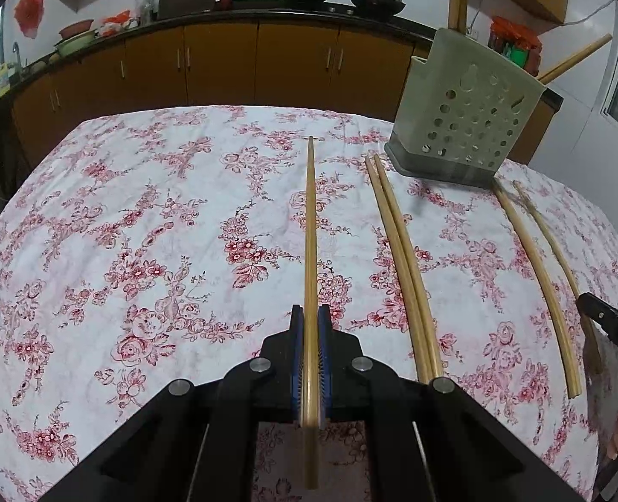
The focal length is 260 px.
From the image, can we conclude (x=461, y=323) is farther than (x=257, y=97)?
No

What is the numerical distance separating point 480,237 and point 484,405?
0.14m

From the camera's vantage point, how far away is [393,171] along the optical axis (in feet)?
0.76

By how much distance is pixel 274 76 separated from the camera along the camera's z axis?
3.614 feet

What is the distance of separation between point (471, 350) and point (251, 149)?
23.5 centimetres

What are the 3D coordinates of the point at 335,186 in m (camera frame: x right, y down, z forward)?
(0.021, -0.051, 0.205)

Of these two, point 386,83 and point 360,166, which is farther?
point 386,83

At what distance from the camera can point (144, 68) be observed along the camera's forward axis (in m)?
0.95

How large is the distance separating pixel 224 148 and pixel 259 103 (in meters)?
1.22

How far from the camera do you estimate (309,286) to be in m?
0.14

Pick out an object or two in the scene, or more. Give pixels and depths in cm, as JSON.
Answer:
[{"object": "white tablecloth", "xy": [140, 226], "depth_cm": 15.6}, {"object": "pale green holder", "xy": [465, 111], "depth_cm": 17.6}]

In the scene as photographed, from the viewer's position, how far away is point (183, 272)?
0.14 metres

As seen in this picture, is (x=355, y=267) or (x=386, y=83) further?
(x=386, y=83)

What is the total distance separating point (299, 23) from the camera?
2.868ft

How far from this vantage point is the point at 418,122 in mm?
192

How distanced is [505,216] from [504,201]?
0.83 inches

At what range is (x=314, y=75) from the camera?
3.604 feet

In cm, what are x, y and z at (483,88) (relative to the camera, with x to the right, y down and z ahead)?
(14.8, -13.7, 15.3)
